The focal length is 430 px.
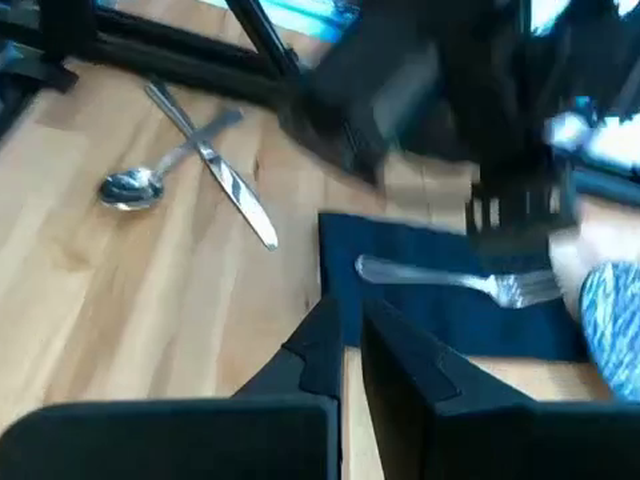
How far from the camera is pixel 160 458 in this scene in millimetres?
35

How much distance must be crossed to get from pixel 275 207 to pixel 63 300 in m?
0.17

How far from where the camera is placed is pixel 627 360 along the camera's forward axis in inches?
14.87

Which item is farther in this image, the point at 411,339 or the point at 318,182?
the point at 318,182

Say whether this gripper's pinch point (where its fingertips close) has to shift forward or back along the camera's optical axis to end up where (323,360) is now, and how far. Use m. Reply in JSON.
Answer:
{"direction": "back", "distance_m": 0.039}

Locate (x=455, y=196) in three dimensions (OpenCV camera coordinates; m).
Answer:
(0.141, -0.045, 0.451)

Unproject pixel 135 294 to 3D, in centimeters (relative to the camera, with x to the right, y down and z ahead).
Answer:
(-12.1, 3.5, 28.3)

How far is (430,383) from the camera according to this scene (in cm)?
6.3

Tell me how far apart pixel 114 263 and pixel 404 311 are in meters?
0.21

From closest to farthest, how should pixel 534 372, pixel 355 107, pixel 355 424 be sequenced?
pixel 355 107 < pixel 355 424 < pixel 534 372

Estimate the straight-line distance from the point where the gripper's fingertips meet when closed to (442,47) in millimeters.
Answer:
127

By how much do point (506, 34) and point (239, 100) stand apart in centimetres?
31.3

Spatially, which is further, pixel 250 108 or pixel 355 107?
pixel 250 108

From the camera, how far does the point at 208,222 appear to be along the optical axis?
337mm

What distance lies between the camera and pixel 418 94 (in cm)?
17.8

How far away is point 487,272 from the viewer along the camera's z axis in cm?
38.5

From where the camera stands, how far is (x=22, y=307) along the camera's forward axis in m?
0.26

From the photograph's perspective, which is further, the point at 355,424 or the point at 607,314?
the point at 607,314

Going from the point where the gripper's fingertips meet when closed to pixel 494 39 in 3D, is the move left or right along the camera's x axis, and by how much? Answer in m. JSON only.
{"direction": "right", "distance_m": 0.059}

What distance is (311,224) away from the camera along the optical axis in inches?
14.46

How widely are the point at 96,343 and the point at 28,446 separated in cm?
25.3

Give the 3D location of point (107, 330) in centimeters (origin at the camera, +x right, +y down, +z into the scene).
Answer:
(-13.1, 5.5, 26.4)

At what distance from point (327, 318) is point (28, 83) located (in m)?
0.40

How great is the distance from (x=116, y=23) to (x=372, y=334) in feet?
1.53

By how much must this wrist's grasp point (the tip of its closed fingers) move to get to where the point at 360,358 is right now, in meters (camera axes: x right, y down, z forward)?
(-0.002, 0.007, -0.015)

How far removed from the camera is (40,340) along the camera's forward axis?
0.815 ft

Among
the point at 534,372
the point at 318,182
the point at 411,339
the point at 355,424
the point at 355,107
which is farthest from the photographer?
the point at 318,182
